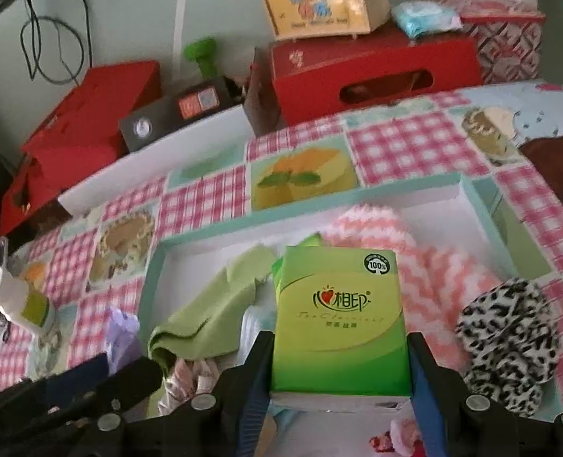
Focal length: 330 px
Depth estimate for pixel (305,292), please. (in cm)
11.5 cm.
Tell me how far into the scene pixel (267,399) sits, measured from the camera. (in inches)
3.9 in.
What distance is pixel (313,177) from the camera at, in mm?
343 mm.
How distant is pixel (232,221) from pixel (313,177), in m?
0.101 m.
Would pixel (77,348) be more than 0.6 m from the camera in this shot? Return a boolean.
False
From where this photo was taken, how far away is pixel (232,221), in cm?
29.8 cm.
